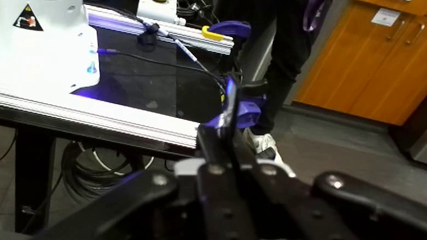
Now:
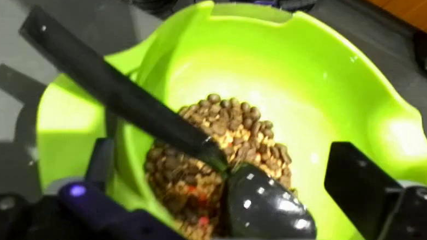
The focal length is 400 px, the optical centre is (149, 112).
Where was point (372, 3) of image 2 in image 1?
[337, 111]
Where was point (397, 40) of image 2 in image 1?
[375, 138]
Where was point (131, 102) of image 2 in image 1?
out of view
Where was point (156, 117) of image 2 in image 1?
out of view
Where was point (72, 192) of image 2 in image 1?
on the gripper
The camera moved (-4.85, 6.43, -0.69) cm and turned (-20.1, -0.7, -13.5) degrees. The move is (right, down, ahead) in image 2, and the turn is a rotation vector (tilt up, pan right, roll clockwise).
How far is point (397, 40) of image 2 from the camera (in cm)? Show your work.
Same point in image 1: (375, 138)
Lens distortion: small
With the camera's turn undone = (375, 138) rotated by (20.1, 0.7, 13.5) degrees = (389, 51)
Disparity in y = 51 - 40 = 11 px
Pixels from centre = 51 - 112 = -61 px
Depth = (focal length · move down - pixels from centre · move ahead) / disparity = (400 · 6.43 - (-61) · (-0.69)) / 11 = (2572 - 42.09) / 11 = 2529.91 / 11 = 230.0 cm
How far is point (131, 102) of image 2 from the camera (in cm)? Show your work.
Same point in image 1: out of view, so can't triangulate
Depth ≈ 17.8 cm
